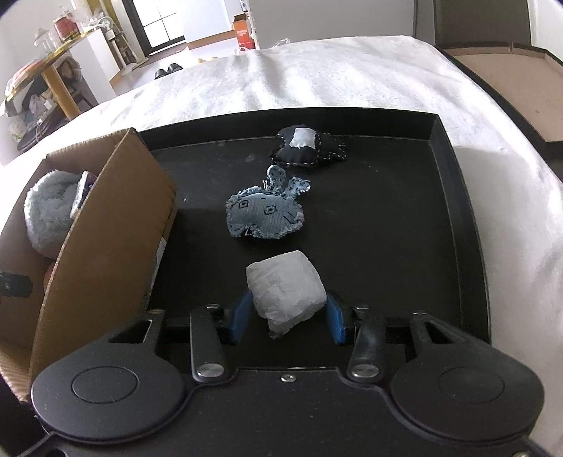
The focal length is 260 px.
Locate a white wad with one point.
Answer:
[285,288]

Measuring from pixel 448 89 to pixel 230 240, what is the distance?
0.34 metres

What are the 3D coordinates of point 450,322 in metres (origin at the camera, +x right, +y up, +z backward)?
(0.103, -0.059, -0.137)

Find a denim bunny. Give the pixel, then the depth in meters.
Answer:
(266, 212), 0.183 meters

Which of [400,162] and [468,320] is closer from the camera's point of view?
[468,320]

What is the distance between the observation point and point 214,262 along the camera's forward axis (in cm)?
18.7

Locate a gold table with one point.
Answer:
(52,70)

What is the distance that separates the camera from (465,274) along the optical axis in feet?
0.47

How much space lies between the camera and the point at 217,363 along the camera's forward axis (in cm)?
5.9

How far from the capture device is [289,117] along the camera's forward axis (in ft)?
0.77

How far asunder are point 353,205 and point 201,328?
0.15 metres

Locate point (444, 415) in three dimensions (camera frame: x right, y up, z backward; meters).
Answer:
(0.031, -0.038, -0.036)

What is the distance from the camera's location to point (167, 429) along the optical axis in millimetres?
35

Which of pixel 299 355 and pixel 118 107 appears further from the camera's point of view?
pixel 118 107

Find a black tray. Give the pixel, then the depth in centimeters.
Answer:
(404, 218), 18.3 centimeters

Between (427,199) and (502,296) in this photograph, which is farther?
(427,199)

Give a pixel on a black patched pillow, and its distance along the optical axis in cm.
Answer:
[308, 146], 21.7 cm

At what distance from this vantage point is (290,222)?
181 millimetres

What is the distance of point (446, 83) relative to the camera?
0.28 metres

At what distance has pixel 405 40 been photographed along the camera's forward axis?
383 millimetres

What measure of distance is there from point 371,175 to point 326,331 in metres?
0.13
